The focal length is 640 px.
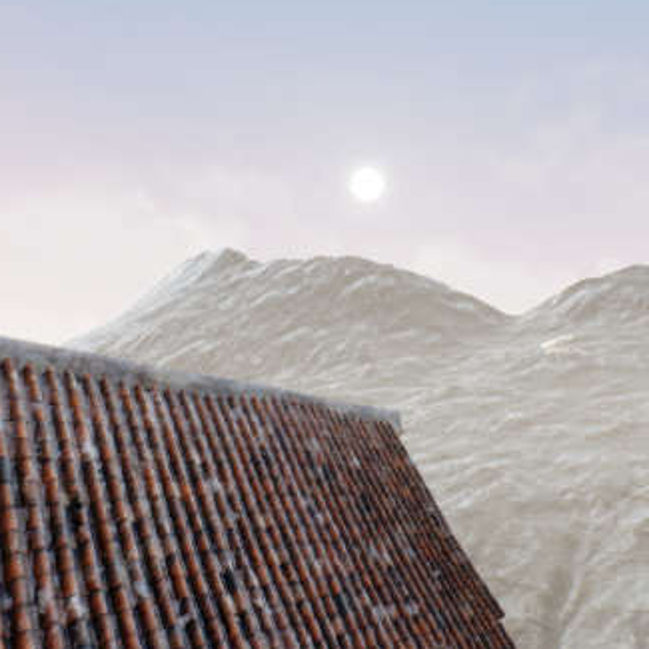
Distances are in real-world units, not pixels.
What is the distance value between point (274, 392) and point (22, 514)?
405 centimetres

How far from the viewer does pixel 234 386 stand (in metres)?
8.33

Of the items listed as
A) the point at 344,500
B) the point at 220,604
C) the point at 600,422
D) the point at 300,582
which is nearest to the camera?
the point at 220,604

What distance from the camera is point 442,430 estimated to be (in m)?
63.1

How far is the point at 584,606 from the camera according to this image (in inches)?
1314

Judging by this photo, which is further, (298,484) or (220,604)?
(298,484)

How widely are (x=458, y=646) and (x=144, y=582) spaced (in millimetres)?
4322

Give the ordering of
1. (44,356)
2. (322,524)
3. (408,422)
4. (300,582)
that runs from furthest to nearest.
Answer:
(408,422), (322,524), (300,582), (44,356)

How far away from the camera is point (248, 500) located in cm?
715

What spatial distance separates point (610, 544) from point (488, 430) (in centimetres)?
2298

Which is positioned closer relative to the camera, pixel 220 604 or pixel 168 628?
pixel 168 628

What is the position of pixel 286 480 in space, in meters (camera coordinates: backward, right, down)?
(-7.89, -0.43, 1.83)

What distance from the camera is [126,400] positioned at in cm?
686

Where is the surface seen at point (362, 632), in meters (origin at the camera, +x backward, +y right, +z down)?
(-7.03, 0.42, 3.18)

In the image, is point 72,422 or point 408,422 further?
point 408,422

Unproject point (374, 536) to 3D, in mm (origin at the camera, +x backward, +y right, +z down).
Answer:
(-8393, 656, 2648)

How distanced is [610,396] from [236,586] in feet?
229

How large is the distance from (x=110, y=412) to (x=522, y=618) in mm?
31696

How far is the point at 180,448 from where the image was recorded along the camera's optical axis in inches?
276

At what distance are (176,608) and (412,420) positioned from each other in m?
63.6

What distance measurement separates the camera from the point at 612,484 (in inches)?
1823

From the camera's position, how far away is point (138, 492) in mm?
6146

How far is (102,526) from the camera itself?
565cm
